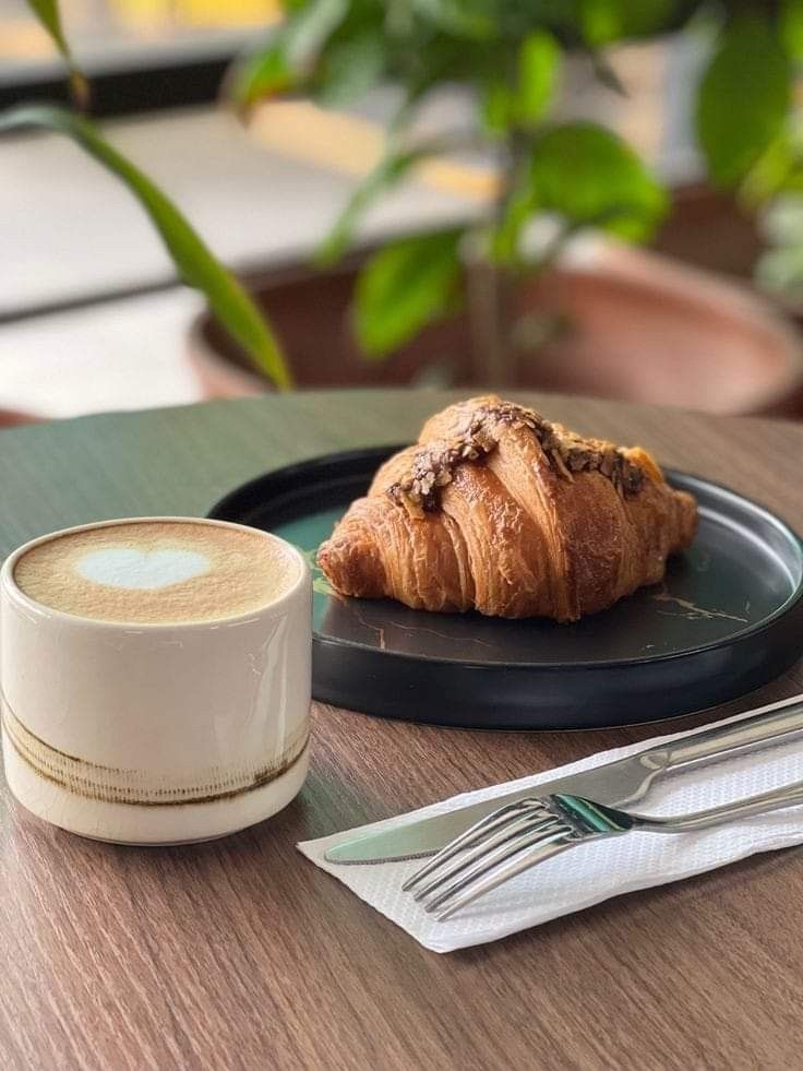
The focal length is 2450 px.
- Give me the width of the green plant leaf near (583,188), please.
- About 7 cm across.
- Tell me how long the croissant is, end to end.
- I'd put the croissant at 12 cm.
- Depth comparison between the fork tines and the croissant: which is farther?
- The croissant is the farther one.
